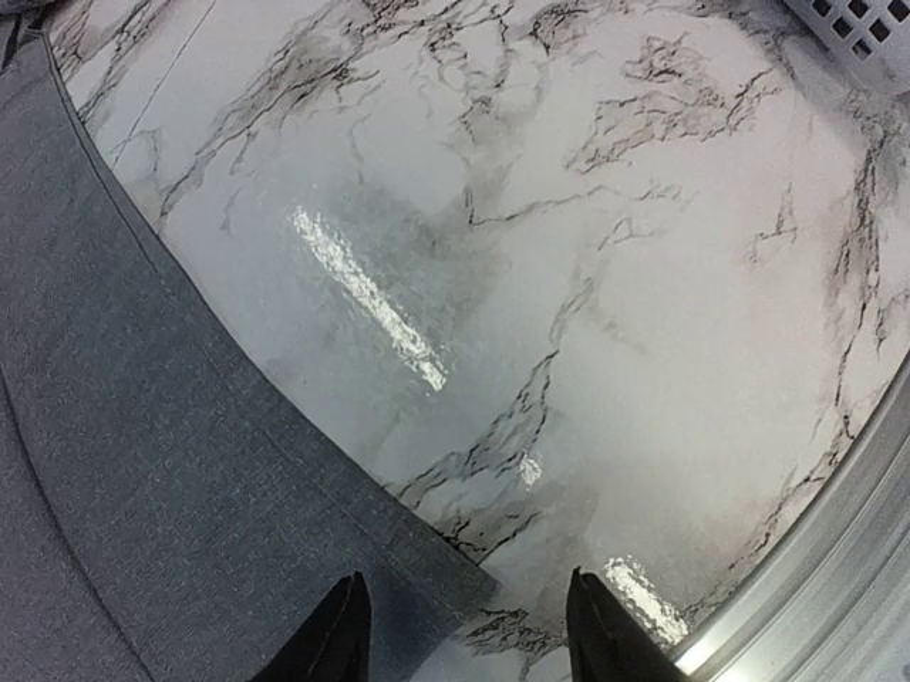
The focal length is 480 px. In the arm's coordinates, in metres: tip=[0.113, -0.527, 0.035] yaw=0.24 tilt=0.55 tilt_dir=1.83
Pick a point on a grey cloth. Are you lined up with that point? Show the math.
Grey cloth: pixel (209, 512)
Spot straight below the gripper: (469, 569)
Gap right in the picture ≈ -0.073 m
Gap up in the picture ≈ 0.012 m
Picture right, in the arm's axes = (cos(yaw), sin(yaw)) = (cos(0.24), sin(0.24)) = (0.971, 0.238)
Picture up, in the arm's axes = (-sin(yaw), cos(yaw)) = (-0.238, 0.971)
Move = gap right · picture right + gap up · picture up = -0.073 · (0.971, 0.238) + 0.012 · (-0.238, 0.971) = (-0.074, -0.006) m
Target = tip + move = (0.113, -0.527) + (-0.074, -0.006) = (0.039, -0.533) m
Distance to move = √((-0.074)² + (-0.006)²) = 0.074 m
Lined up (within 0.02 m)? 0.074 ≥ 0.02, so no
